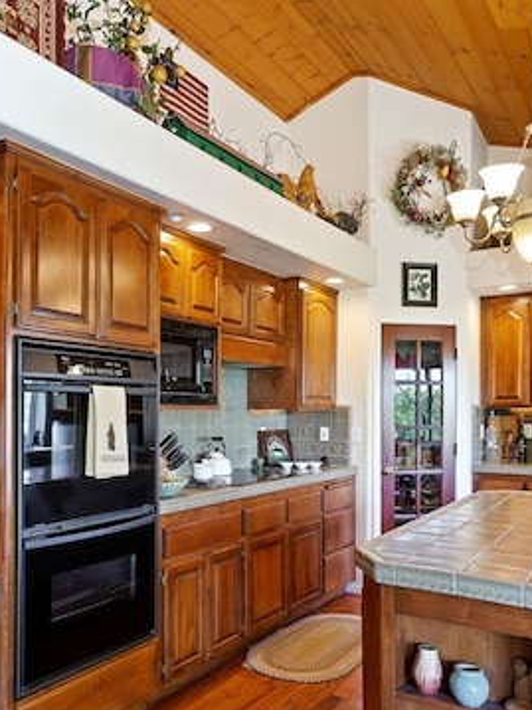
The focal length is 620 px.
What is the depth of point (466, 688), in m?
1.621
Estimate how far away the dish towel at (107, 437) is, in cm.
252.0
